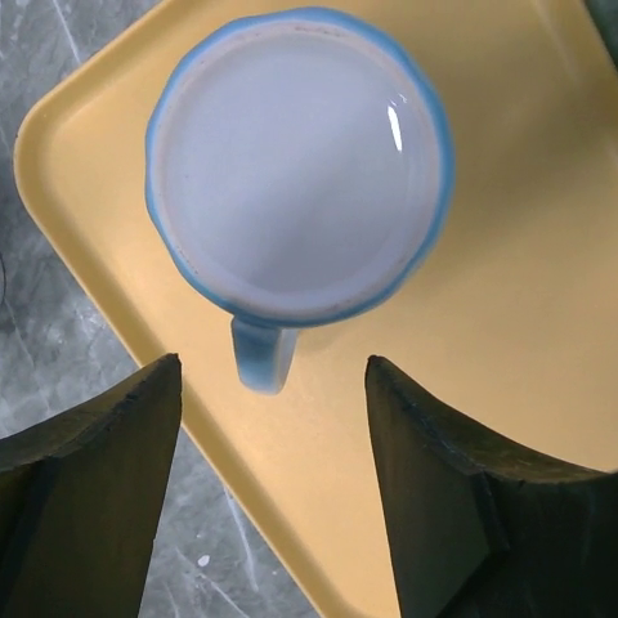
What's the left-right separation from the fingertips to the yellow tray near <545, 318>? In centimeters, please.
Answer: Estimate: 11.3 cm to the right.
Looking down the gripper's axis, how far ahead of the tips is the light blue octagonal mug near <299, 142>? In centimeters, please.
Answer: That'd be 2.2 cm.
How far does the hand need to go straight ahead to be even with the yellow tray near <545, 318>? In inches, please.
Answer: Around 2.1 in forward.
